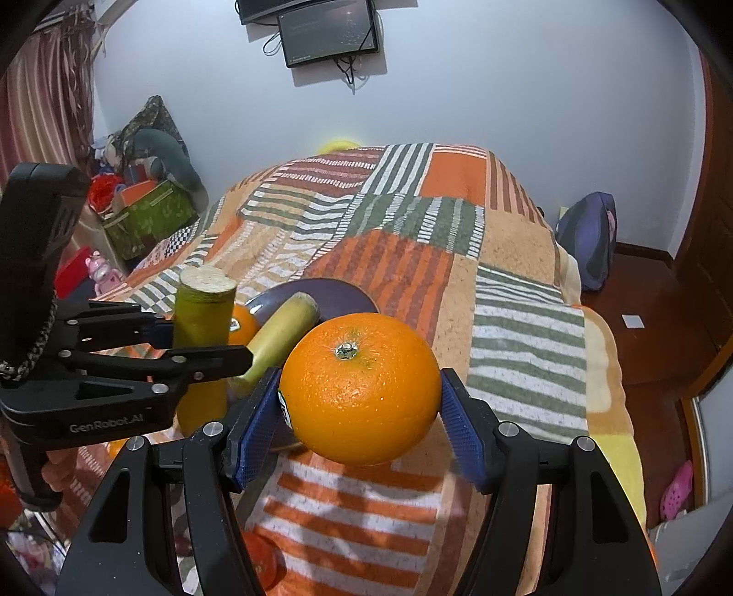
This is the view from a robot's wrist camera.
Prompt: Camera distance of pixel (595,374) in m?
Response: 0.198 meters

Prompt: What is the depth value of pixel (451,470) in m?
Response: 0.165 meters

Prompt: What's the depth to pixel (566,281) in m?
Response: 0.345 meters

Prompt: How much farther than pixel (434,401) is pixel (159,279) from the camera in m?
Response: 0.316 meters

